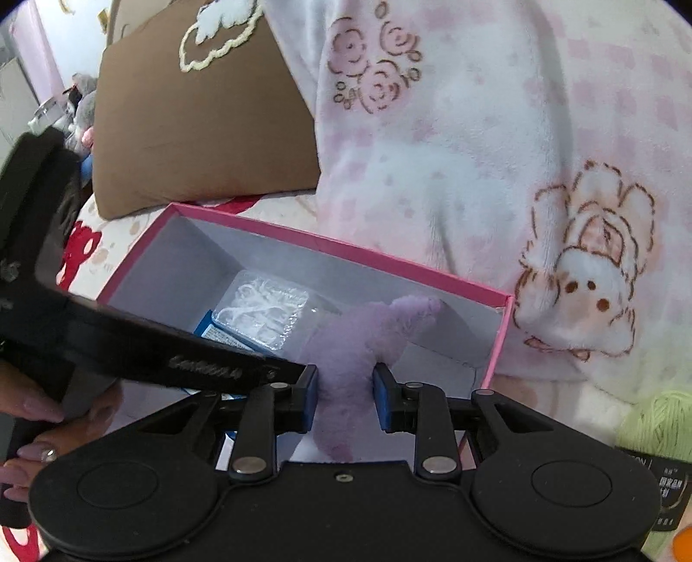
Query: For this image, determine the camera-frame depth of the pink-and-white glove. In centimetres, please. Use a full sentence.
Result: I can't answer that: there isn't a pink-and-white glove in the photo.
